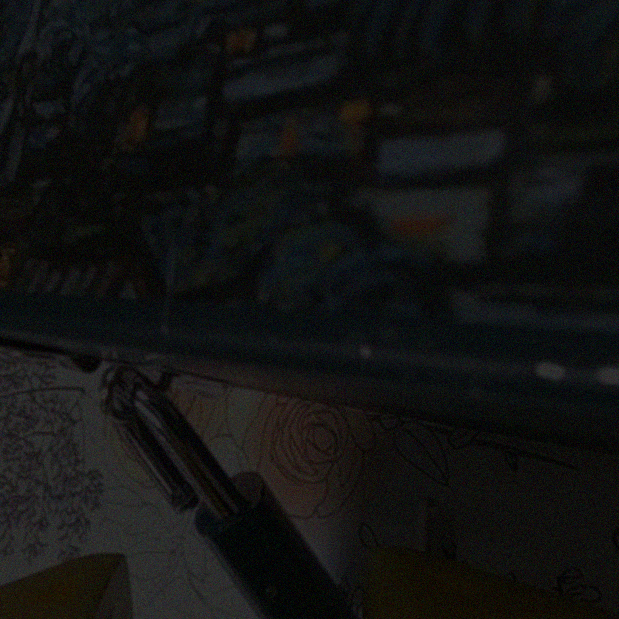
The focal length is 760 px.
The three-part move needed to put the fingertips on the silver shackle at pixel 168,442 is 1.0 cm left, 1.7 cm up and 0.7 cm forward.
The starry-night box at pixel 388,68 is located 7.4 cm from the end effector's fingertips.
